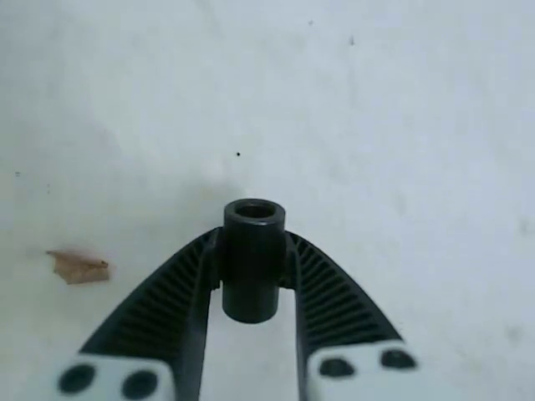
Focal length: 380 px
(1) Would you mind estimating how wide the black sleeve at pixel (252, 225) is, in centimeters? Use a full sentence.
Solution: Side to side, the width of the black sleeve at pixel (252, 225) is about 2.2 centimeters.
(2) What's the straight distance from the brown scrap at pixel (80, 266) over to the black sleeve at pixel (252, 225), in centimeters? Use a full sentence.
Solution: The direct distance between the brown scrap at pixel (80, 266) and the black sleeve at pixel (252, 225) works out to 8.7 centimeters.
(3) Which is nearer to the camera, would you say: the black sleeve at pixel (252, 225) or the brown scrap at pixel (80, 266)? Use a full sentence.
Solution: For the black sleeve at pixel (252, 225) versus the brown scrap at pixel (80, 266), closer to the camera is the black sleeve.
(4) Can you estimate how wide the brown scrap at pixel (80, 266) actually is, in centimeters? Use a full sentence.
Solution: Measured across, the brown scrap at pixel (80, 266) comes to 1.3 centimeters.
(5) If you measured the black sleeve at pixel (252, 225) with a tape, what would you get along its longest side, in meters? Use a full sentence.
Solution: The real-world length of the black sleeve at pixel (252, 225) comes to approximately 0.043 meters.
